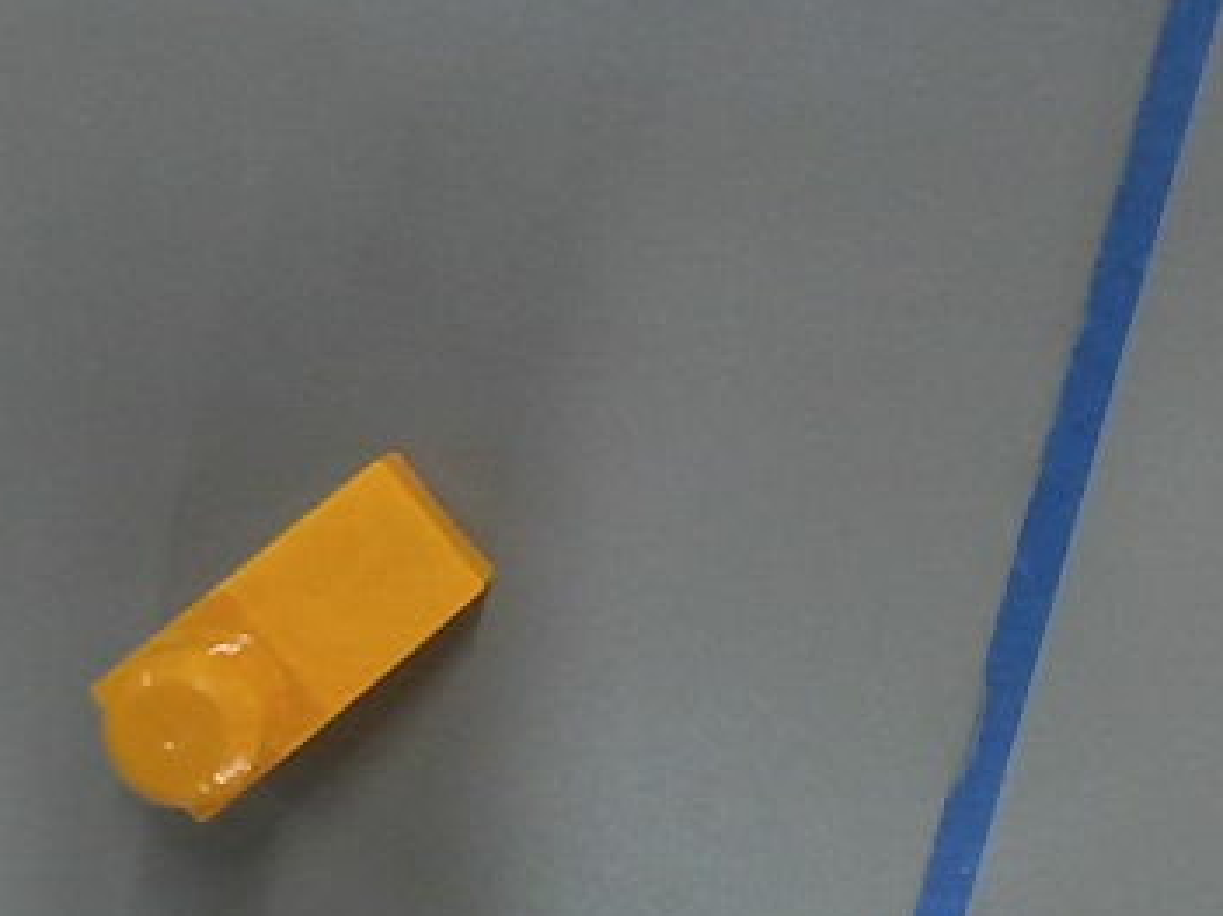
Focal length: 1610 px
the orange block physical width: 3 cm
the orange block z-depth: 28 cm
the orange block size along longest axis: 7 cm
